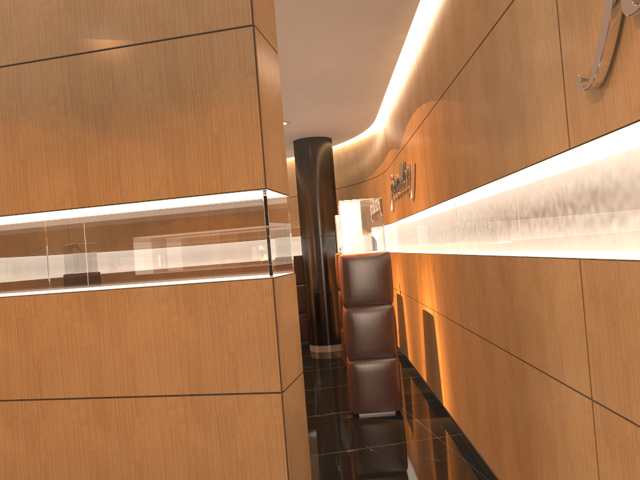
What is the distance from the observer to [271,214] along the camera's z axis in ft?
8.38

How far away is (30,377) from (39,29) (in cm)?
172

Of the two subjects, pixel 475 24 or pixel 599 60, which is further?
pixel 475 24

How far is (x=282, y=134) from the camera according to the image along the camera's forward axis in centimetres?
286

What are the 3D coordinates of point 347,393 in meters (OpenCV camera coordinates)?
(0.29, 1.65, 5.97)

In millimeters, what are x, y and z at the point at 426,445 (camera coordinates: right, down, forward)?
(816, 1576, 4242)

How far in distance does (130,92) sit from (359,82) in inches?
145

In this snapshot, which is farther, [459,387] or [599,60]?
[459,387]

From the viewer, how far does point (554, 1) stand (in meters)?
2.06

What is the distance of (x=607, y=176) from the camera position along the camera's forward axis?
1790 millimetres

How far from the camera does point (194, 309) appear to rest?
8.42ft

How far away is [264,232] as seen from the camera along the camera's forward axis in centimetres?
251

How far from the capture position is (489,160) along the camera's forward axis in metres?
3.02

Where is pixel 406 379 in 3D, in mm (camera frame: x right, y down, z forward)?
(994, 1604, 6363)

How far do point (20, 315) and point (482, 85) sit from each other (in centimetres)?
268

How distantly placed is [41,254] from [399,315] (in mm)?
5549

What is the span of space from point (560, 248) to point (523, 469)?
1324 mm

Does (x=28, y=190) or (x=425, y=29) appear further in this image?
(x=425, y=29)

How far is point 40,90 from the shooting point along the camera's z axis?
2.73m

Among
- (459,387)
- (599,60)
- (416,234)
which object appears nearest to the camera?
(599,60)

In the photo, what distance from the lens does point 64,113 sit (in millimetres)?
2703

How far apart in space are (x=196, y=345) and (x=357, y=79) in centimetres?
402

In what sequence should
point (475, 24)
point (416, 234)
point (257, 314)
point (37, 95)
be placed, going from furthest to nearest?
point (416, 234) > point (475, 24) > point (37, 95) > point (257, 314)
